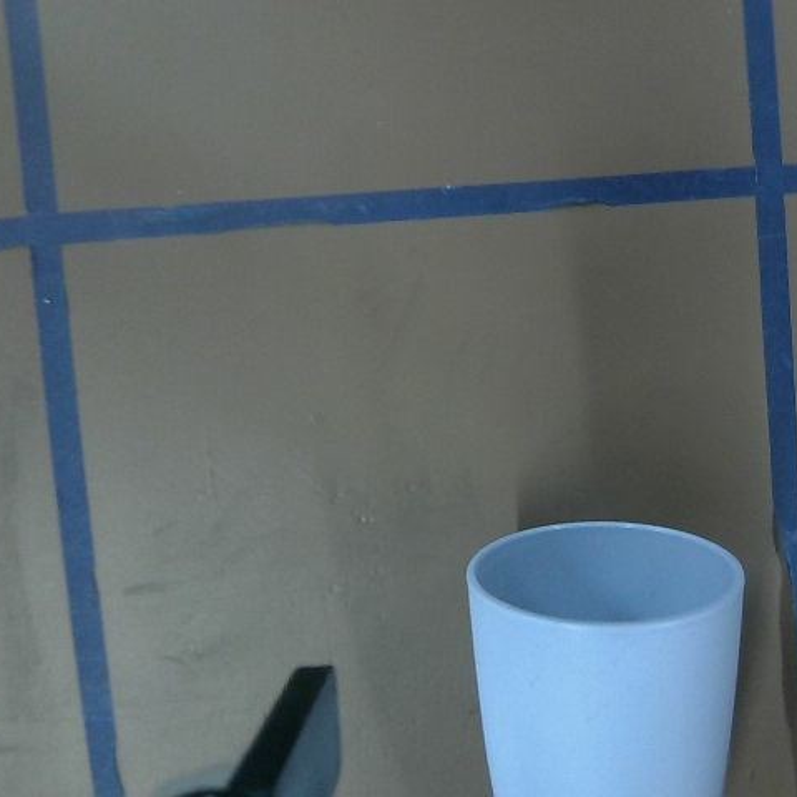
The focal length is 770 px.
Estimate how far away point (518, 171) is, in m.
0.252
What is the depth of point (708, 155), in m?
0.256
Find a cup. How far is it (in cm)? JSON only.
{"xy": [570, 585], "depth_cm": 25.7}
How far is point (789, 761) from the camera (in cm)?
27.3
